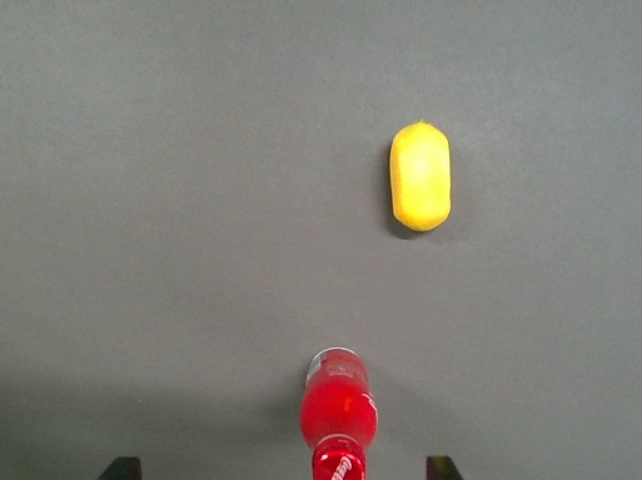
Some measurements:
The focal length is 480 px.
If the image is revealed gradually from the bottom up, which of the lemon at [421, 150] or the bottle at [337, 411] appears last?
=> the lemon
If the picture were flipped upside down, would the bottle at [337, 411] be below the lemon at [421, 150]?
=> no
